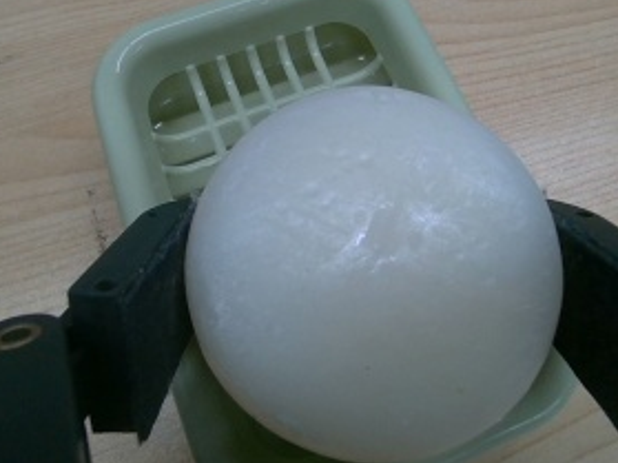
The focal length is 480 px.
> Compared to 10 centimetres, is the white ball at pixel (373,258) wider?
Nope.
> Please tell me the depth of the pale green basket at pixel (317,32) as seen from the camera. No need to be exact. Write numbers in words.
Fourteen centimetres.
> What's the 3D distance the pale green basket at pixel (317,32) to the white ball at pixel (373,258)? No need to be exact. Write numbers in words.
Nine centimetres.
